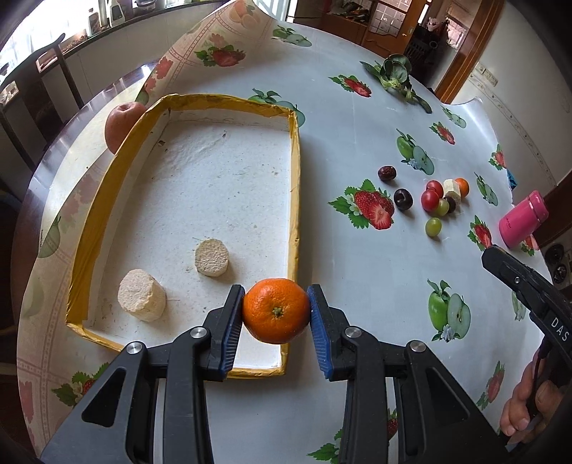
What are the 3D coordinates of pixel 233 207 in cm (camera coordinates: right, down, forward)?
(-4.3, -2.7, 22.3)

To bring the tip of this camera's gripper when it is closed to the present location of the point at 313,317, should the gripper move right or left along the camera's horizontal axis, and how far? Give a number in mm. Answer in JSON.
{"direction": "right", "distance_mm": 19}

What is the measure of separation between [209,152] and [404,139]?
1.066 ft

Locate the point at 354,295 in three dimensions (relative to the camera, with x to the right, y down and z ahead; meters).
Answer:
(0.078, 0.060, 0.201)

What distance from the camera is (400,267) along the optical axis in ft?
0.72

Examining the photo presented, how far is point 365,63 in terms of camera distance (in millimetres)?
367

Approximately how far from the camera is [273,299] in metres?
0.10

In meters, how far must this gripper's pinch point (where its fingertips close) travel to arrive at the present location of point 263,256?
0.08

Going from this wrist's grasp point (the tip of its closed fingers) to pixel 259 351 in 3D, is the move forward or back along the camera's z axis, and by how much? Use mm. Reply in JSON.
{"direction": "forward", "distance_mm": 35}

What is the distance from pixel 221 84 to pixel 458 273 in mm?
463

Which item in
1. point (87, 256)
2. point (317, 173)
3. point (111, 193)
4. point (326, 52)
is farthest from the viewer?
point (326, 52)

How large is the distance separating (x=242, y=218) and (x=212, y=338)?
0.15 metres

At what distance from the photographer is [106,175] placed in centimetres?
16.5

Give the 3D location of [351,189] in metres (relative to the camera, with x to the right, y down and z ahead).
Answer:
(0.096, -0.056, 0.260)

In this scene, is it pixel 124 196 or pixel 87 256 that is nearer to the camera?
pixel 87 256

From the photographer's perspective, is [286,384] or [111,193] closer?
[286,384]

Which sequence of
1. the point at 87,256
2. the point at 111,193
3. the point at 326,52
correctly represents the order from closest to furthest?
1. the point at 87,256
2. the point at 111,193
3. the point at 326,52

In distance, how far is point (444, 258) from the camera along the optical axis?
234 millimetres

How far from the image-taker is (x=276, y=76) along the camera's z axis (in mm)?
308

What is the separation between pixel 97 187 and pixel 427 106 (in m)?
0.69

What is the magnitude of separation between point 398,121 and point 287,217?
12.46 inches

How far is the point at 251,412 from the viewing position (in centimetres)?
13.9

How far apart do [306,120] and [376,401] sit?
329 mm

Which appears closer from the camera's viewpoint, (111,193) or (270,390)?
(270,390)

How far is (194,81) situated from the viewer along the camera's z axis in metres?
0.29

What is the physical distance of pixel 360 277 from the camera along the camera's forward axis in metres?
0.21

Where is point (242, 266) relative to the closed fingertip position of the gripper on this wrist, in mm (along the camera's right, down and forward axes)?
(-29, -6, 67)
